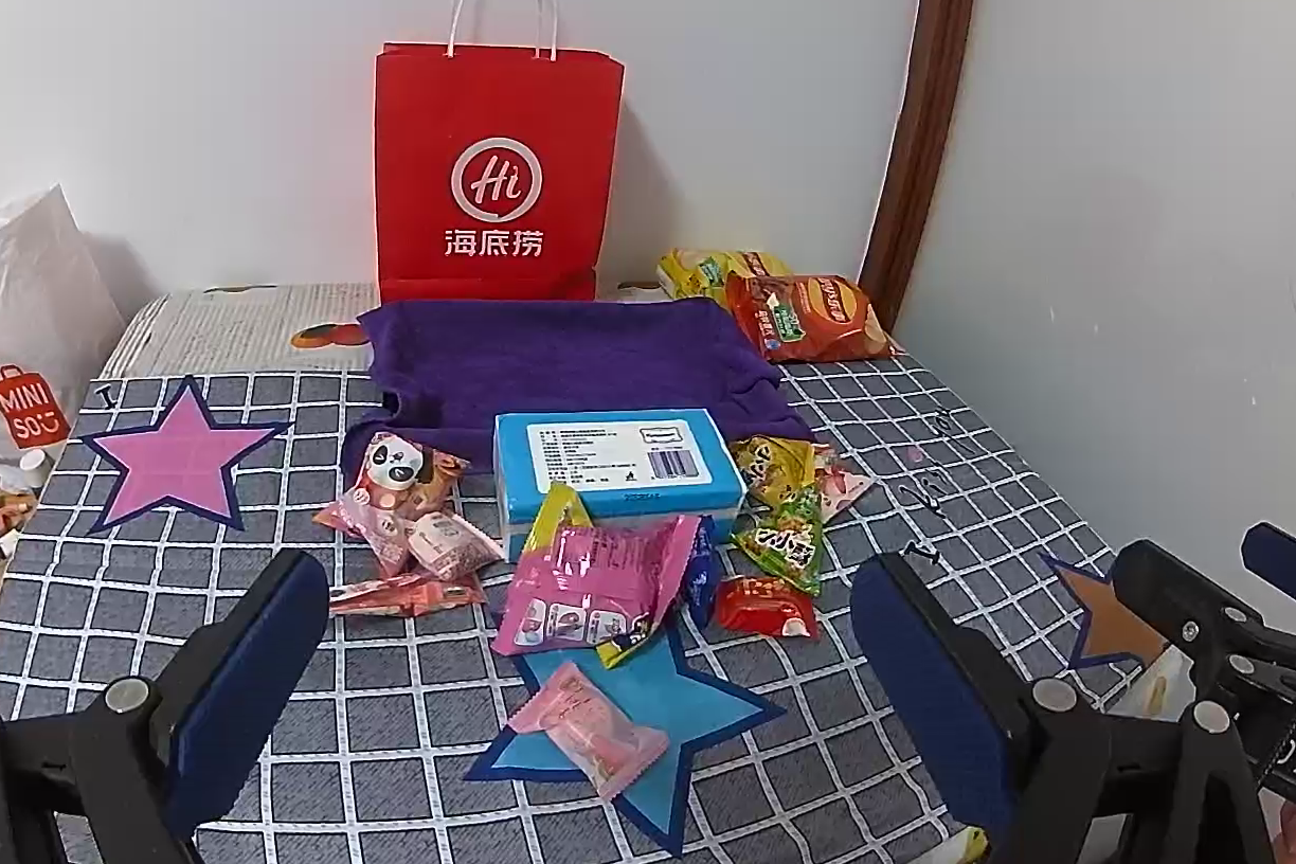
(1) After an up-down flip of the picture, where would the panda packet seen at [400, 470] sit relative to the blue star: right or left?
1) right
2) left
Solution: 2
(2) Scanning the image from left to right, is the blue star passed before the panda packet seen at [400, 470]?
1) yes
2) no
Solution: 2
